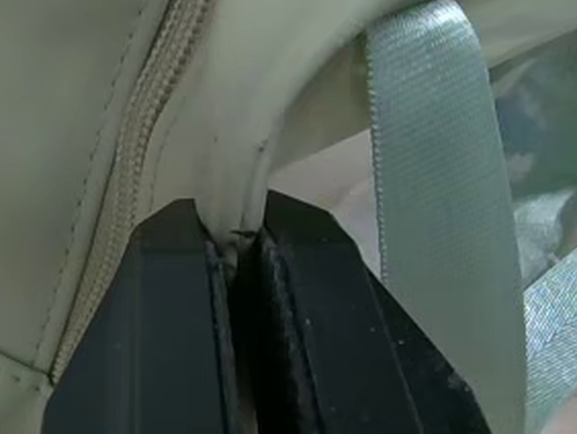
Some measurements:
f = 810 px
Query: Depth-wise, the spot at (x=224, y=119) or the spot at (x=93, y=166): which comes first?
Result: The spot at (x=224, y=119)
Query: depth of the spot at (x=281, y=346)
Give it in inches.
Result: 2.8 in
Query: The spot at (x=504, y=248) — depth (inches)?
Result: 4.5 in
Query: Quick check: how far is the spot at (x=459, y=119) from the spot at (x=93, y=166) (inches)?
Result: 2.0 in
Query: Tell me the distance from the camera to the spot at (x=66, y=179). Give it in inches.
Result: 4.7 in
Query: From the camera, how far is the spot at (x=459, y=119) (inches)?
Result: 4.2 in
